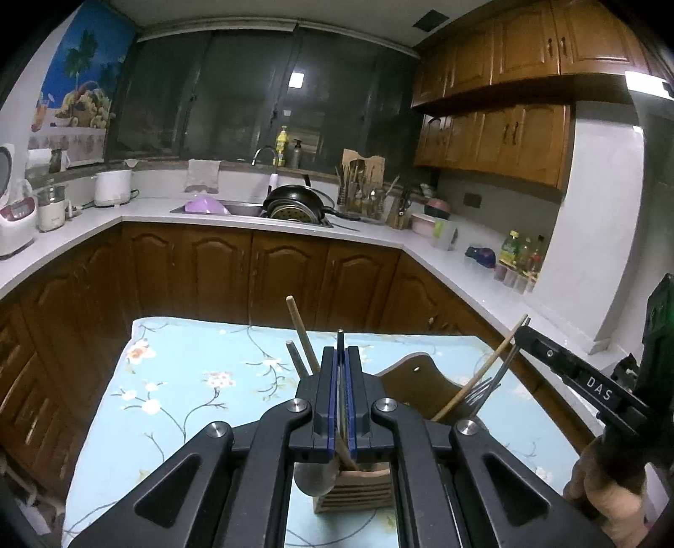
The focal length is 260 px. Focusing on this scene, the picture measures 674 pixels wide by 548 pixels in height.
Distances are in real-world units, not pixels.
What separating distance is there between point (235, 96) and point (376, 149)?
990 mm

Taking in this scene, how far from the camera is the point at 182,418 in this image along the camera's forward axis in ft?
0.847

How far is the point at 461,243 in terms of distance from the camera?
5.104ft

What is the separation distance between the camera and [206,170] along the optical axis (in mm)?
1281

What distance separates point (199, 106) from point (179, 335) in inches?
63.65

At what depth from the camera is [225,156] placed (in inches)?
53.61

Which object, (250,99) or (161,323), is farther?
(250,99)

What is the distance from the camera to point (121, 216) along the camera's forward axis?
33.25 inches

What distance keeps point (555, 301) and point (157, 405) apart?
1.183 m

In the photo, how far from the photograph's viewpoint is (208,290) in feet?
3.504

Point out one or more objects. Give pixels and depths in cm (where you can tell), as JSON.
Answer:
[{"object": "wooden utensil holder", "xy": [354, 491]}, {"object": "shiny round spoon bowl", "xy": [316, 479]}, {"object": "round wooden stick", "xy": [300, 333]}, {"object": "thin bamboo chopstick", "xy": [480, 371]}, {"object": "light blue flowered cloth", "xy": [190, 380], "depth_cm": 31.8}]

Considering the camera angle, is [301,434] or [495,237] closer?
[301,434]

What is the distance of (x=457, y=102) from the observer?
3.614 feet

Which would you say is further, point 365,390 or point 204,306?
point 204,306

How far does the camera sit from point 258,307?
3.762 feet

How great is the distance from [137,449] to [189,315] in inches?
40.00

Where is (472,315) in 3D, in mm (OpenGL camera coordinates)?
(453, -72, -839)

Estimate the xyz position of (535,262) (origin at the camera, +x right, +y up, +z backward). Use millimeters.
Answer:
(888, 142, -978)
